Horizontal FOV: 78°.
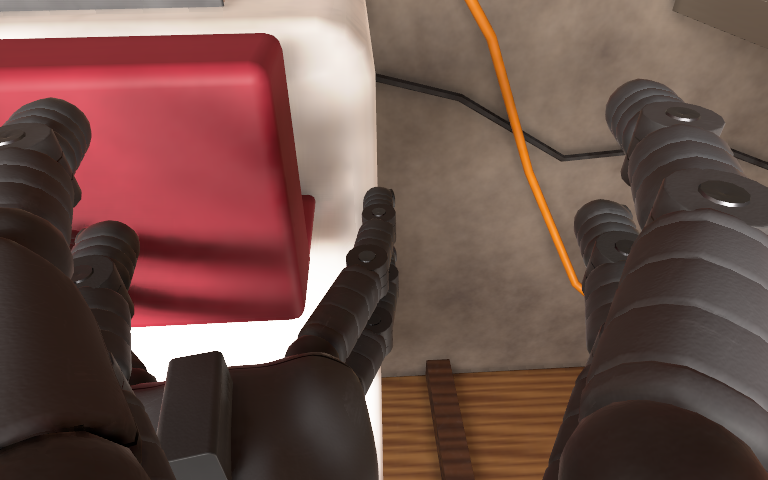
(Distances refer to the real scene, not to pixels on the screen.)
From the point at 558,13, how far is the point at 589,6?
0.071m

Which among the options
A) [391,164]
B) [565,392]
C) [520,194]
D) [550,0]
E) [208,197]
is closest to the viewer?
[208,197]

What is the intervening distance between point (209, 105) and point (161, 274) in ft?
0.333

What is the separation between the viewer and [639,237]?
0.253 feet

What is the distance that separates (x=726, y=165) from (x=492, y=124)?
1.227 m

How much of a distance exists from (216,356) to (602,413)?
10.6 cm

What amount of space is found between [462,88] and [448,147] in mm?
162

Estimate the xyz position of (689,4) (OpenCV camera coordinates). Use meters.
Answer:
(0.674, -0.520, 1.049)

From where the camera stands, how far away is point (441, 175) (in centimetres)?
133.8

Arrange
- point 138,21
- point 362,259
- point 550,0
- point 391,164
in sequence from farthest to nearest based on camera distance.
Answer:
point 391,164 > point 550,0 > point 138,21 > point 362,259

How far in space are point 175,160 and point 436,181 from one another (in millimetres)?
1170

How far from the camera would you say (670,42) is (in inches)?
45.39

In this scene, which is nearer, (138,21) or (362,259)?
(362,259)

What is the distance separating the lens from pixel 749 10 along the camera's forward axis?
890 mm

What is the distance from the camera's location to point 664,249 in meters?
0.067

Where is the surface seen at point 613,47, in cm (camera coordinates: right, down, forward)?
(55.6, -46.6, 115.2)

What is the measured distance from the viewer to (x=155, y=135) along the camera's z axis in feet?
0.671

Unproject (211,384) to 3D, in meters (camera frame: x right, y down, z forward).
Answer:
(-0.044, 0.037, 0.122)

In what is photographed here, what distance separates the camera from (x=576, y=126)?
1.272 metres

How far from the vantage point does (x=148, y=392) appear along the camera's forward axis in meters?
0.140

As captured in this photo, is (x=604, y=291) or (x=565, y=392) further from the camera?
(x=565, y=392)

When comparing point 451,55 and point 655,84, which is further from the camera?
point 451,55

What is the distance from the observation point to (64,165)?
0.102 m
